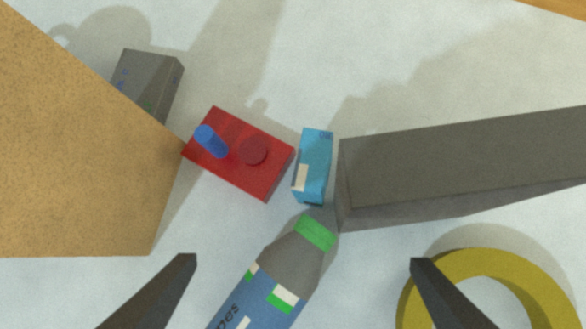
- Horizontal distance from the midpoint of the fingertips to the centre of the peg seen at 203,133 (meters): 0.11
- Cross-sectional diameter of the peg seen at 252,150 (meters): 0.02
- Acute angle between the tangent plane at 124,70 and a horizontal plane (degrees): 0
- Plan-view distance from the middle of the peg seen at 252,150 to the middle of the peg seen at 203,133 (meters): 0.03
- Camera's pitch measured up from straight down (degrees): 16
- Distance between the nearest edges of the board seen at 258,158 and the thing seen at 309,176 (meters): 0.01
